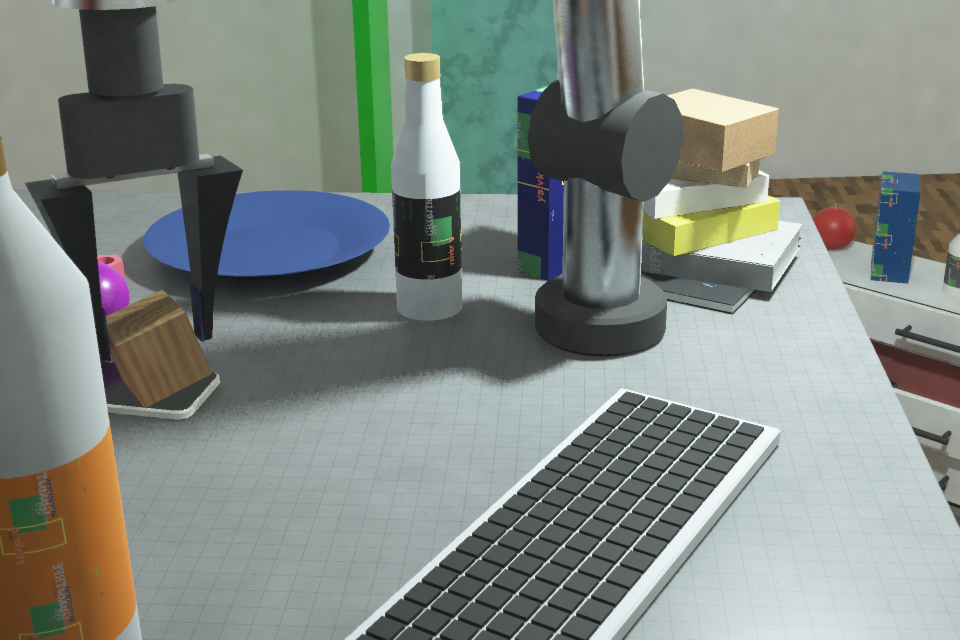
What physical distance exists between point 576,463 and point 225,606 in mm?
263

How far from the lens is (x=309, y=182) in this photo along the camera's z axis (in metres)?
4.128

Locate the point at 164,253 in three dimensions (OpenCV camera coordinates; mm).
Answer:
(-310, -65, 1269)

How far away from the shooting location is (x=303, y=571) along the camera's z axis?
816 millimetres

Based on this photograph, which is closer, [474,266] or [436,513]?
[436,513]

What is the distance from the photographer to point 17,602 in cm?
65.6

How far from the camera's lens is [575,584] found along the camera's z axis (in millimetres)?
772

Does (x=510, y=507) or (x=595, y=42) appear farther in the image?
(x=595, y=42)

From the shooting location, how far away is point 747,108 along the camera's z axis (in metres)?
1.194

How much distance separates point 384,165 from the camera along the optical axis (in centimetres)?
359.9

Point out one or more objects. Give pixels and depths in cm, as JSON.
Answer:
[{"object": "bottle", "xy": [426, 201], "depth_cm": 111.3}, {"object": "keyboard", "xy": [584, 530], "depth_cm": 82.4}]

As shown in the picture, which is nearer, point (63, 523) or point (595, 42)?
point (63, 523)

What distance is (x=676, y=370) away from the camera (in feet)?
3.493

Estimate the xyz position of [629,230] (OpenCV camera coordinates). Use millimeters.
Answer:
(124, -74, 1071)

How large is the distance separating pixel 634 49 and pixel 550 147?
0.105 metres

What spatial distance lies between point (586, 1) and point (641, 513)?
390mm

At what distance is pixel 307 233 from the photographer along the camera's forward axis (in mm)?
1354

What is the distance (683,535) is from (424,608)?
0.583ft
